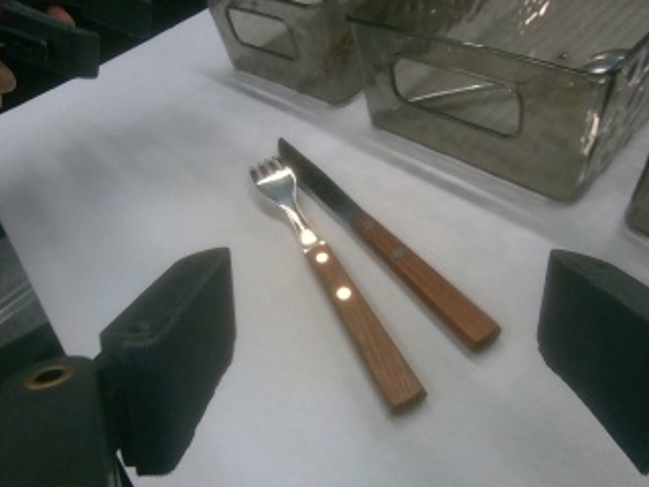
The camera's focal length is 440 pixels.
Need depth of the surface at (x=479, y=447) from the camera.
A: 0.357 meters
B: 0.165 meters
-> B
Need depth of the surface at (x=136, y=104) from the camera.
A: 0.058 meters
B: 0.216 meters
C: 0.112 meters
D: 0.415 meters
-> D
Need depth of the surface at (x=483, y=234) from the camera.
A: 0.140 meters
B: 0.228 meters
C: 0.370 meters
-> B
Need depth of the surface at (x=339, y=437) from the camera.
A: 0.352 meters
B: 0.180 meters
C: 1.345 meters
D: 0.688 meters
-> B
Need depth of the surface at (x=493, y=360) from the camera.
A: 0.185 meters
B: 0.086 meters
C: 0.126 meters
-> A
